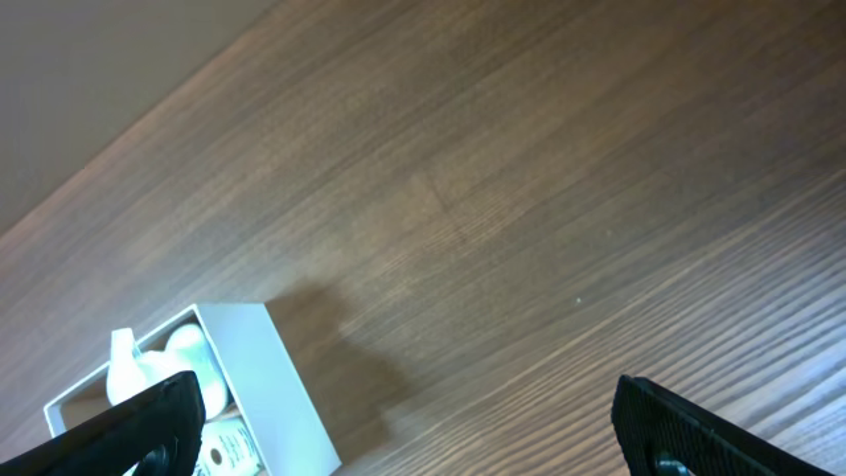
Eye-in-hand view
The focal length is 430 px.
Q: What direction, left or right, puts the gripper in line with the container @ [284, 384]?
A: I'm going with left.
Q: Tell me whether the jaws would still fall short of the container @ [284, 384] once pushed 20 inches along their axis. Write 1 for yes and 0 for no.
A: 0
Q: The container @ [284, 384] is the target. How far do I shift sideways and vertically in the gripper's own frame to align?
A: Shift 5.2 inches to the left and 9.1 inches down.
